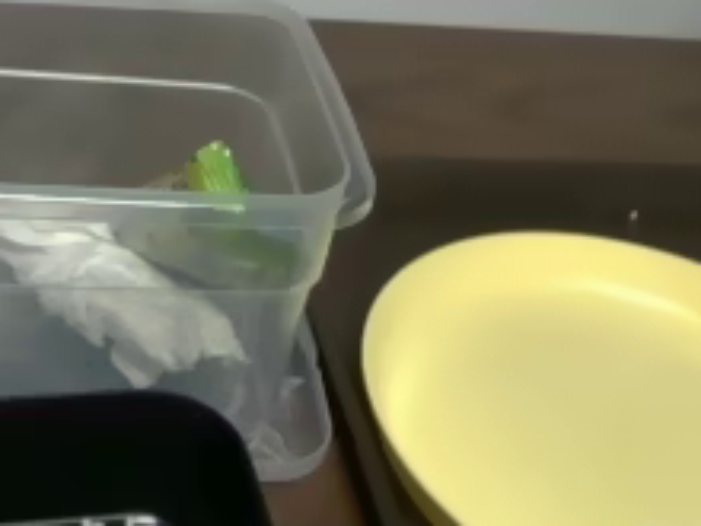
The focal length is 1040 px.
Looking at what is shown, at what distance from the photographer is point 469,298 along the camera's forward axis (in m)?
0.40

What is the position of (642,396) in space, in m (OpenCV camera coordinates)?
(0.097, 0.045, 0.382)

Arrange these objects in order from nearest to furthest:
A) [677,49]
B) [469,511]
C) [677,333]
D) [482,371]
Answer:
1. [469,511]
2. [482,371]
3. [677,333]
4. [677,49]

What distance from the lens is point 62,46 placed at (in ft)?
1.14

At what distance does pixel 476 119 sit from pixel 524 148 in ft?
0.10

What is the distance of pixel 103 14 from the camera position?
34.5 cm

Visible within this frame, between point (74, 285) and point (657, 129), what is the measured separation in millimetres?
391

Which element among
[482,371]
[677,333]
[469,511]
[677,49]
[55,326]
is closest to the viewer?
[55,326]

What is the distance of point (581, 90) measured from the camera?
596 millimetres

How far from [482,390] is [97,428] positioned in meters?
0.14

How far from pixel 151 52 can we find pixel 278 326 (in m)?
0.12

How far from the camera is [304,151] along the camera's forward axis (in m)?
0.31

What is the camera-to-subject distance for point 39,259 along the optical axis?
253mm

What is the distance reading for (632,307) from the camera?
1.374 feet

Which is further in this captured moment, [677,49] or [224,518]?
[677,49]

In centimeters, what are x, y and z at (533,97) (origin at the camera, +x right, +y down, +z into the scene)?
(9.4, -8.9, 57.7)

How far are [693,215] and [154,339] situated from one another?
29.8 cm

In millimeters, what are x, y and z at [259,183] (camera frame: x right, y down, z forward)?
(-32, -27, 353)

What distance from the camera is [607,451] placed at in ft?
1.17

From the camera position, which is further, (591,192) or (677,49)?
(677,49)

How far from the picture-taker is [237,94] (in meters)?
0.36

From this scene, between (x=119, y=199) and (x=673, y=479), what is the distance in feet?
0.67

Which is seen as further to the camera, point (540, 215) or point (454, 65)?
point (454, 65)
